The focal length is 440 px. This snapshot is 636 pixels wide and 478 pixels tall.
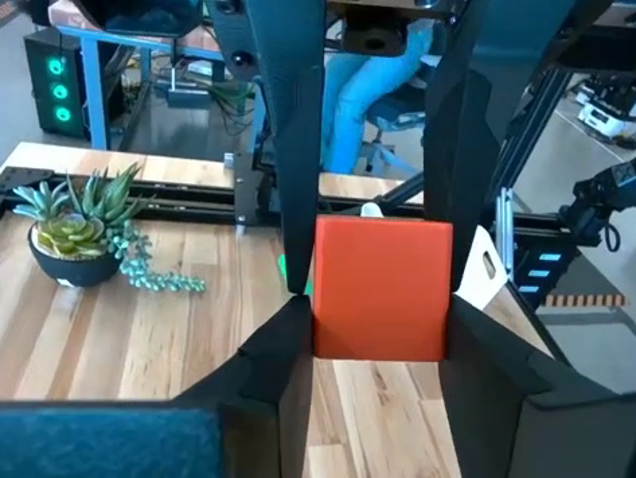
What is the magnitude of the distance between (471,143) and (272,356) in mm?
69

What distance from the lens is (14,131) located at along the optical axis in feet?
7.812

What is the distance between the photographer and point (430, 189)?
0.118 meters

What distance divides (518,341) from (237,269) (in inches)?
21.40

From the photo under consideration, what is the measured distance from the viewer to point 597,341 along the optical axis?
78.20 inches

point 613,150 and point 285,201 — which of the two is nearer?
point 285,201

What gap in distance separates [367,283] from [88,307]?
49.4 cm

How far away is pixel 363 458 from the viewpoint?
425mm

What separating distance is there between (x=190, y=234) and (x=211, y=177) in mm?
160

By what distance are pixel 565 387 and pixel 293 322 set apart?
4.9cm

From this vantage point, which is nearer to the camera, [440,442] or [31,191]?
[440,442]

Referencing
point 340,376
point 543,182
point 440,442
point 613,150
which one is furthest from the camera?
point 613,150

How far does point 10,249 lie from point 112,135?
185.3 centimetres

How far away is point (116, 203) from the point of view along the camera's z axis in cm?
50.8

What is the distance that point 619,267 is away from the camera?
2564 millimetres

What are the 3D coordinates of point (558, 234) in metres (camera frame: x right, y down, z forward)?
(0.474, -0.008, 0.835)

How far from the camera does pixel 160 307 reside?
1.720 feet

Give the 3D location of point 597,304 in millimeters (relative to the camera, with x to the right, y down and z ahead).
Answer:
(1342, 316, 2019)

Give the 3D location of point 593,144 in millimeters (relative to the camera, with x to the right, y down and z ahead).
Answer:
(2621, -895, 4012)

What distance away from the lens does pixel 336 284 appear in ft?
0.311

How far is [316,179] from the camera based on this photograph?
0.104 meters

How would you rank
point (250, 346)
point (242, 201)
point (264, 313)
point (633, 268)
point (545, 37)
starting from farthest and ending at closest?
point (633, 268), point (242, 201), point (264, 313), point (545, 37), point (250, 346)

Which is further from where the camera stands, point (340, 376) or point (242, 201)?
point (242, 201)
